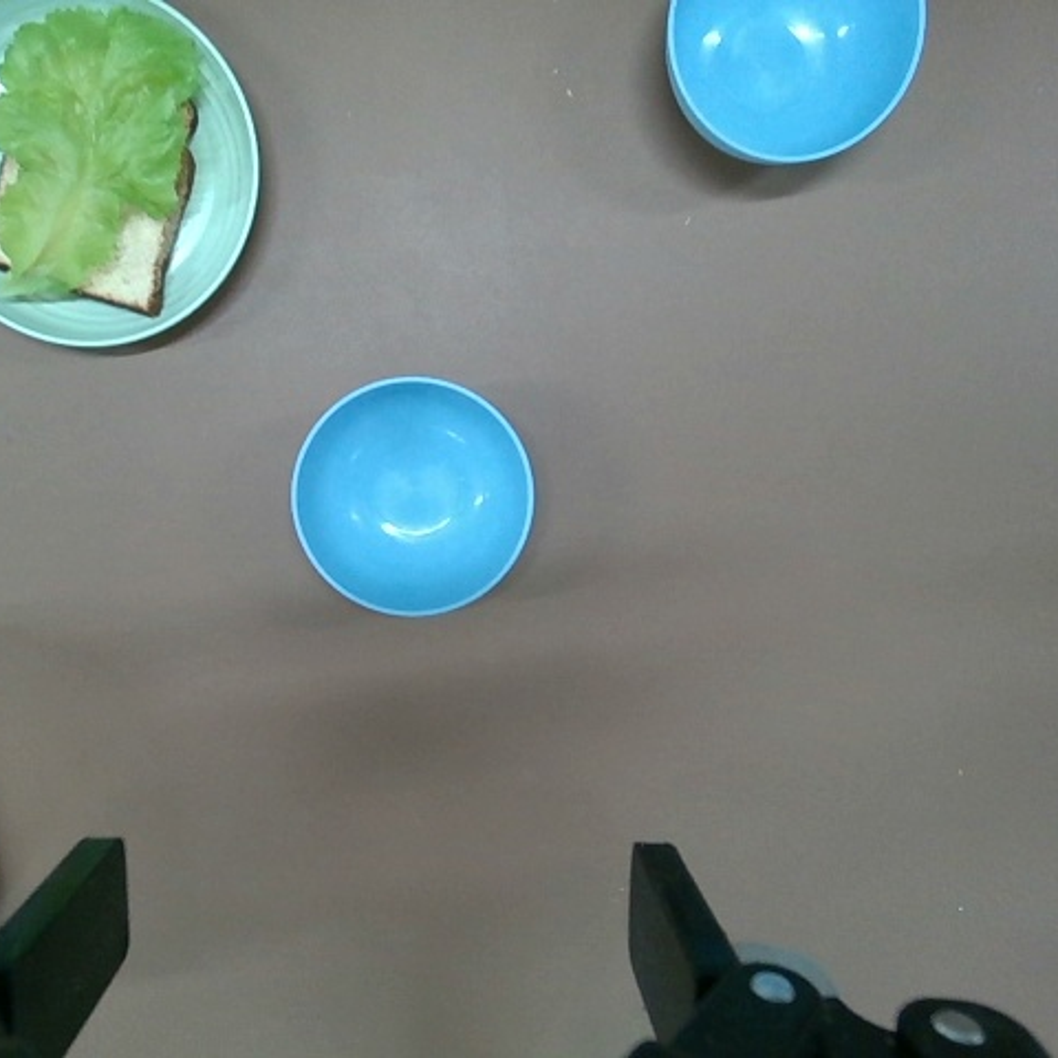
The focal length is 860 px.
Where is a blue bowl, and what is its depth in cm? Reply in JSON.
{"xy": [413, 474], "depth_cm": 50.8}
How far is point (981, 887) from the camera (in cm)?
56.9
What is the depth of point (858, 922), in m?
0.573
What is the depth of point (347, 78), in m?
0.493
